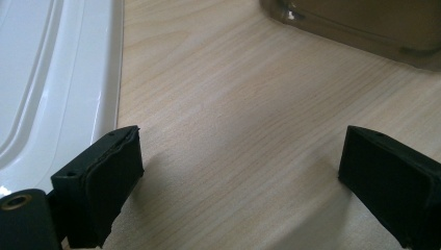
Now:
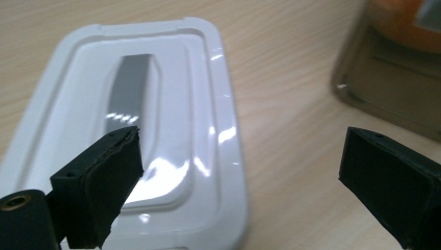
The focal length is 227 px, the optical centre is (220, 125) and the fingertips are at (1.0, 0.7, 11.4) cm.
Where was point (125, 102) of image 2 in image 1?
out of view
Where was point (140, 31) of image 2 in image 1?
out of view
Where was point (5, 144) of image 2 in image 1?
out of view
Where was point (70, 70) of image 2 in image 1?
out of view
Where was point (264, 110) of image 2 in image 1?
[163, 37]
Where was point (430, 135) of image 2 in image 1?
[387, 54]
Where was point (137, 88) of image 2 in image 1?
out of view
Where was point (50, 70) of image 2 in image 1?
out of view
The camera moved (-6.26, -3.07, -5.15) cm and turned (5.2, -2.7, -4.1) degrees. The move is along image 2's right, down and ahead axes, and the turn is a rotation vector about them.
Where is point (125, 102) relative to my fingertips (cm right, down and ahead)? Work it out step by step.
In image 1: out of view, so can't triangulate
Depth ≈ 18.2 cm
Right of the camera = (x - centre x) * depth / focal length = (125 - 220) * 18.2 / 227 = -7.6 cm
Down from the camera = (y - centre y) * depth / focal length = (102 - 125) * 18.2 / 227 = -1.8 cm
Offset = (right, down, depth) - fingertips = (-7.6, -1.8, 18.2) - (1.0, 0.7, 11.4) = (-8.6, -2.5, 6.8) cm
Between the fingers? no
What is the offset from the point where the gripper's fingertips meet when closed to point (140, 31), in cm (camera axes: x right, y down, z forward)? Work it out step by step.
In image 1: out of view, so can't triangulate
Depth ≈ 24.5 cm
Right of the camera = (x - centre x) * depth / focal length = (140 - 220) * 24.5 / 227 = -8.6 cm
Down from the camera = (y - centre y) * depth / focal length = (31 - 125) * 24.5 / 227 = -10.1 cm
Offset = (right, down, depth) - fingertips = (-8.6, -10.1, 24.5) - (1.0, 0.7, 11.4) = (-9.6, -10.8, 13.1) cm
Between the fingers? no
